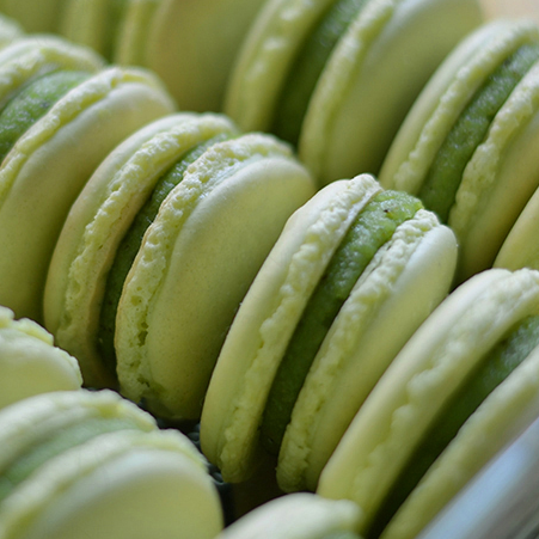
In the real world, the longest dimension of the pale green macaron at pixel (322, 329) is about 0.044 meters.
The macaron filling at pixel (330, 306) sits 0.209 meters from the camera.
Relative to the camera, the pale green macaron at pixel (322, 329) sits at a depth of 0.209 meters.
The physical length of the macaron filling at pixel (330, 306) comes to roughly 0.037 meters.
